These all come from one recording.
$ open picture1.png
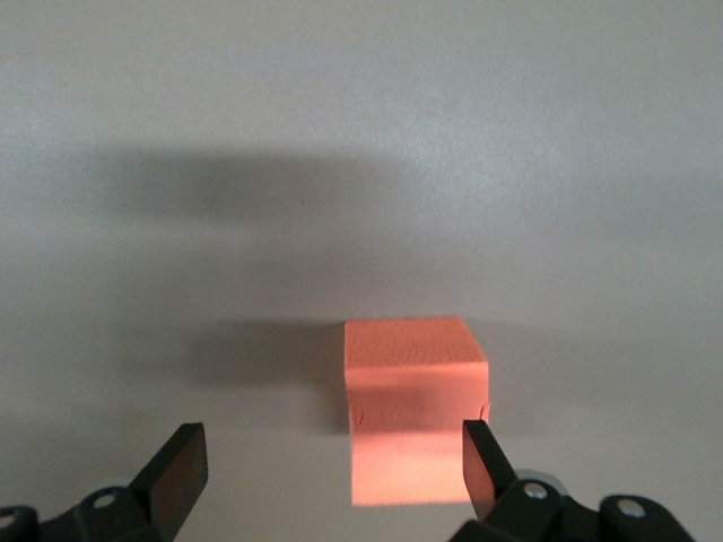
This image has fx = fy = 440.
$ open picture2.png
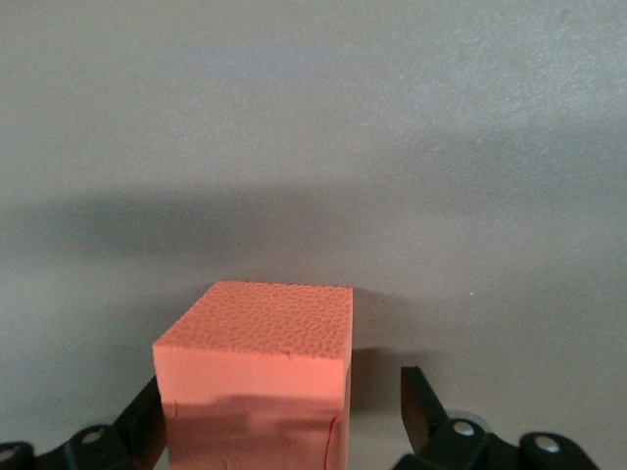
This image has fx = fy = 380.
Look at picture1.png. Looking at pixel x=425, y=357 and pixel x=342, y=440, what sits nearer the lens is pixel x=425, y=357.
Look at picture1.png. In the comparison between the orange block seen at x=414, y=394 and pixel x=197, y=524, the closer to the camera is the orange block seen at x=414, y=394.
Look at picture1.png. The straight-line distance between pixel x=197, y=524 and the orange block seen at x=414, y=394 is 0.17 m.
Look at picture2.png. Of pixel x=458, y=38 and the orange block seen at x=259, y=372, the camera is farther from pixel x=458, y=38.
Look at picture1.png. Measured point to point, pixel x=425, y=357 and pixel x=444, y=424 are 0.03 m apart.
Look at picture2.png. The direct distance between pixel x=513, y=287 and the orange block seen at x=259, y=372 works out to 0.11 m.
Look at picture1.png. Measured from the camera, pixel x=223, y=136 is 0.21 m away.
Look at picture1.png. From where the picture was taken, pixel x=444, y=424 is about 0.18 m away.
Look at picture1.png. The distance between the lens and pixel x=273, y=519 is 0.25 m.
